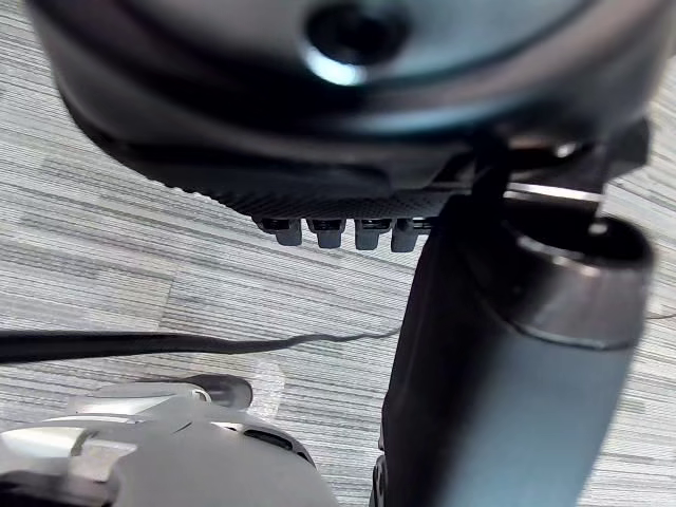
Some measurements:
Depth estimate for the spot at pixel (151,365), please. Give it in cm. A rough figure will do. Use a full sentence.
The range from the camera to the spot at pixel (151,365) is 52 centimeters.

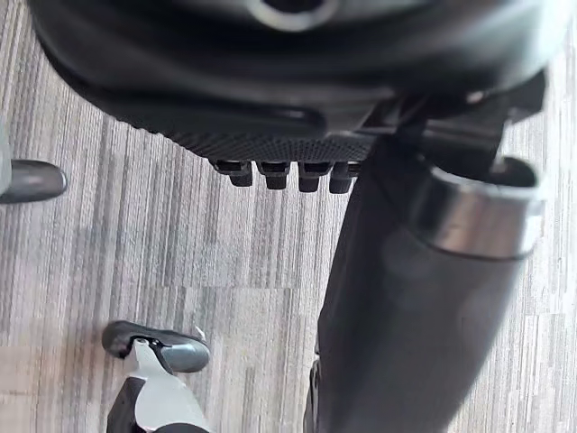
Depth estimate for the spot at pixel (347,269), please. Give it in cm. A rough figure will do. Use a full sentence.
The range from the camera to the spot at pixel (347,269) is 6 centimeters.

